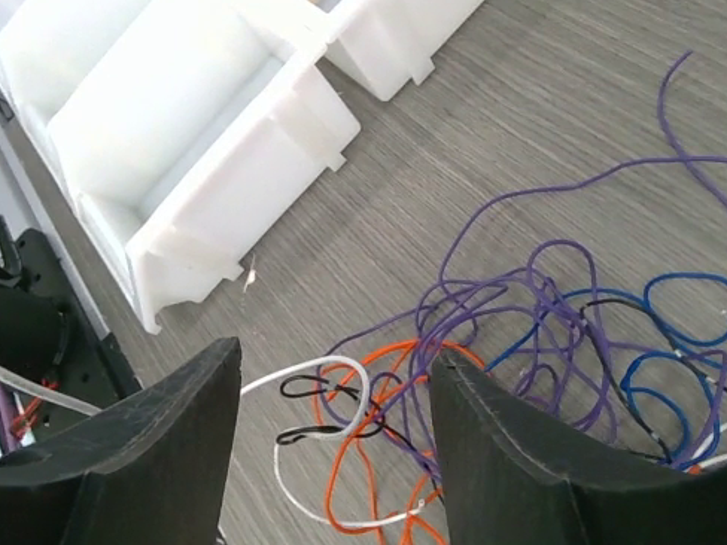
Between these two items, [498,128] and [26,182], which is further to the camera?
[26,182]

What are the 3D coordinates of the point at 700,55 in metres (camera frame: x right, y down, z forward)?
(0.158, -0.102, 0.280)

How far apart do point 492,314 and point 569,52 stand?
0.473 ft

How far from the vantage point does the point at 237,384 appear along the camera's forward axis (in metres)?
0.144

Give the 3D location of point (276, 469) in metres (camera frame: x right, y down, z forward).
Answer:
(-0.046, 0.104, 0.302)

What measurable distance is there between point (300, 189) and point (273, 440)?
0.143m

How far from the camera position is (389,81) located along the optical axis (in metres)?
0.330

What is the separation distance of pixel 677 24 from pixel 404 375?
0.711ft

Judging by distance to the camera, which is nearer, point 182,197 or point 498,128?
point 182,197

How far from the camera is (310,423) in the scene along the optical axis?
303mm

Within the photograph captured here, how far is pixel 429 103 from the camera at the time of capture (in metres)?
0.333

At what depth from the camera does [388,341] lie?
11.80 inches

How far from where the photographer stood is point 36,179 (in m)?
0.467

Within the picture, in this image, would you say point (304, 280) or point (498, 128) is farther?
point (304, 280)

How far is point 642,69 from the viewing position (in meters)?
0.290

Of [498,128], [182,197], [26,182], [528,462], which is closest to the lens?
[528,462]

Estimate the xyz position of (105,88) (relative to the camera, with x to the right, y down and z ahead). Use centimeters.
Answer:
(-15.2, -10.8, 33.8)

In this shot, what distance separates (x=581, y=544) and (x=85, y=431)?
0.070m

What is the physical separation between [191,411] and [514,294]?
207 millimetres

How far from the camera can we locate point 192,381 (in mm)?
112

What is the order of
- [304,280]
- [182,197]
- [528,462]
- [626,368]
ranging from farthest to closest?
[304,280], [182,197], [626,368], [528,462]

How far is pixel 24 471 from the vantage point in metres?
0.066

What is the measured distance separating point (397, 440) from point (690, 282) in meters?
0.148
